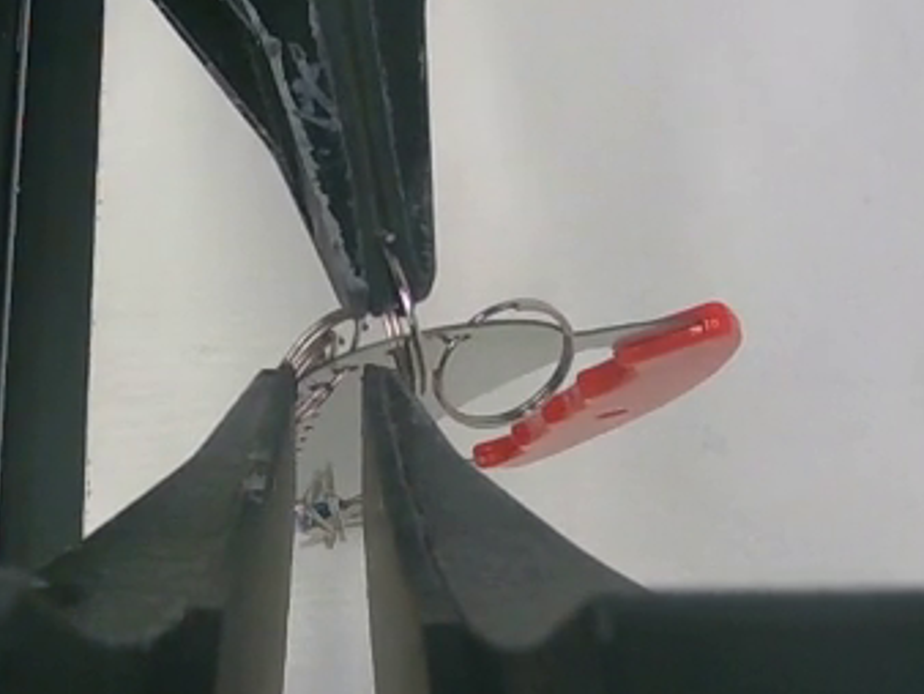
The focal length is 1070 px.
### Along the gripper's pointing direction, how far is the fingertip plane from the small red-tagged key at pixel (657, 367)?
1.8 cm

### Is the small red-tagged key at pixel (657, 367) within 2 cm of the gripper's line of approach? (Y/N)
N

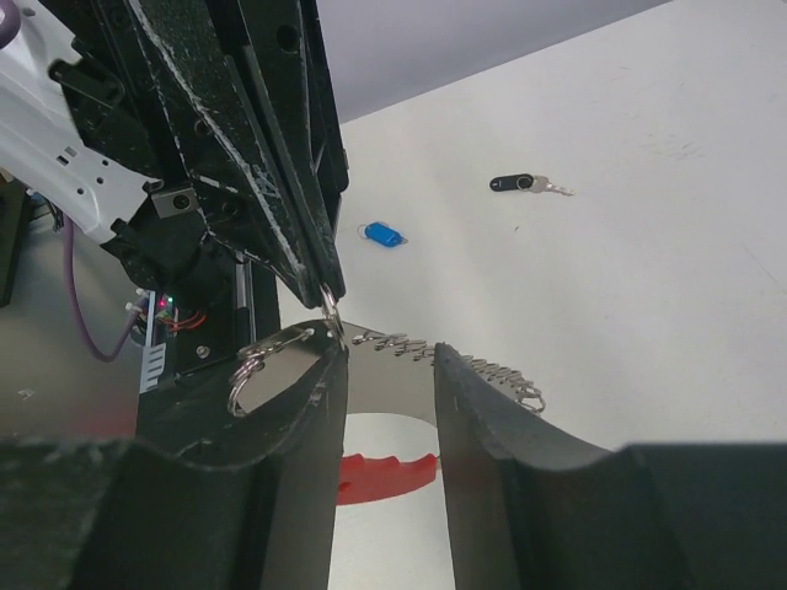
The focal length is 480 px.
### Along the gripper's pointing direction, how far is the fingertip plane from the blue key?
32.3 cm

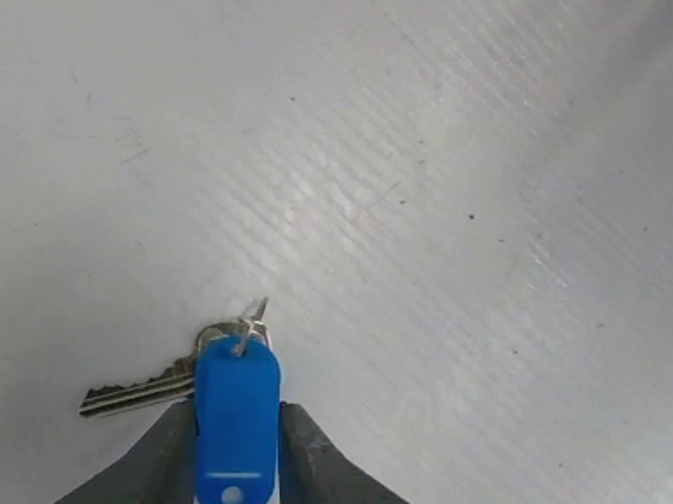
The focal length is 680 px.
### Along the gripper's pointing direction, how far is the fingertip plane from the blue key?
0.8 cm

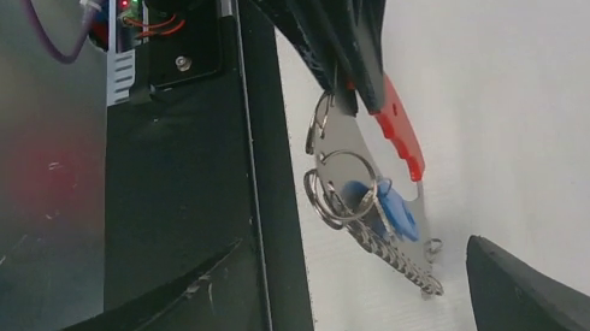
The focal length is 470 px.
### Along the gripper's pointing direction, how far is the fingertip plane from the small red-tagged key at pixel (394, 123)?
8.2 cm

